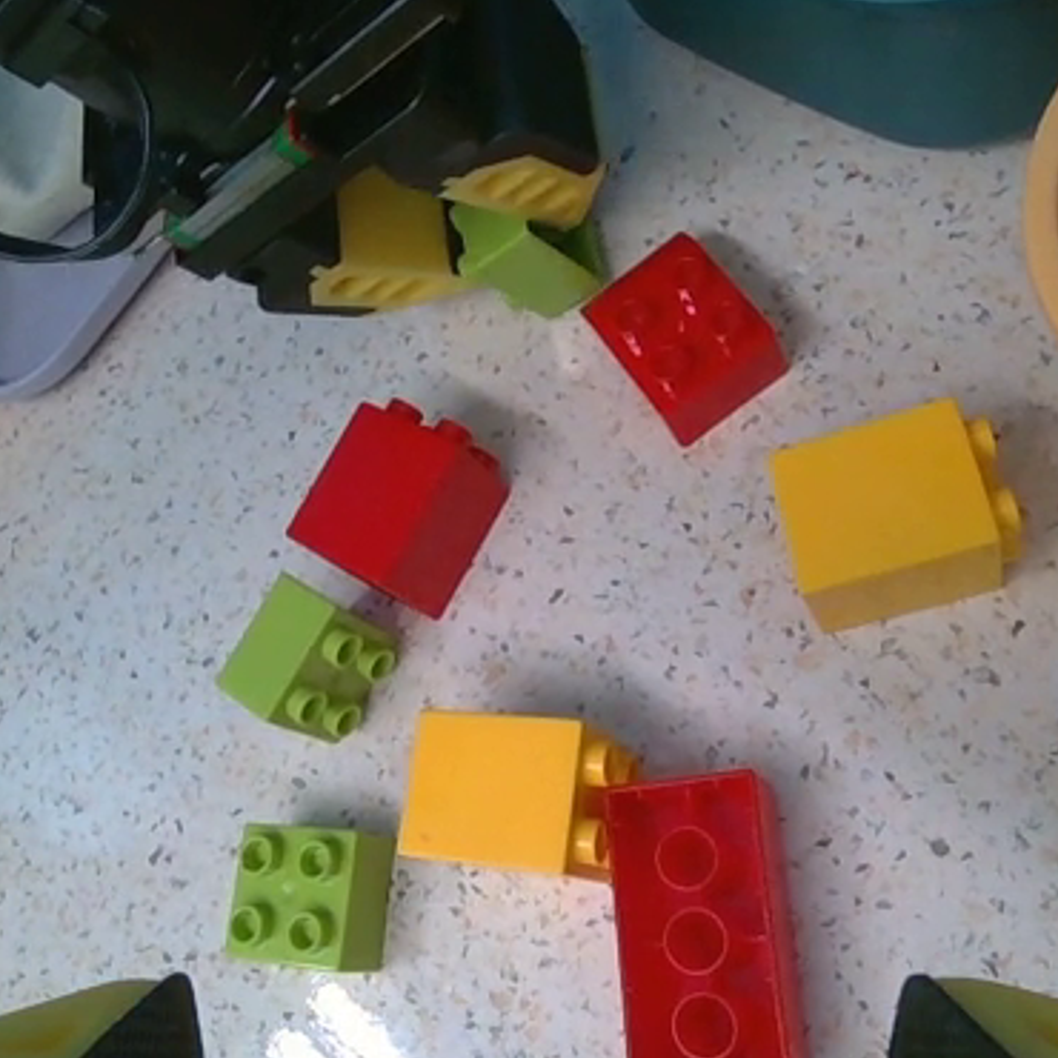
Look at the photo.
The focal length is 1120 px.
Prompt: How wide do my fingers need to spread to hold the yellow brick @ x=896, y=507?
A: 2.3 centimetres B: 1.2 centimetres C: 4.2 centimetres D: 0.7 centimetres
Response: C: 4.2 centimetres

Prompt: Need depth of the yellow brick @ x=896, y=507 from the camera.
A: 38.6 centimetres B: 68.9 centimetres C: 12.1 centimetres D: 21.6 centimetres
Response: D: 21.6 centimetres

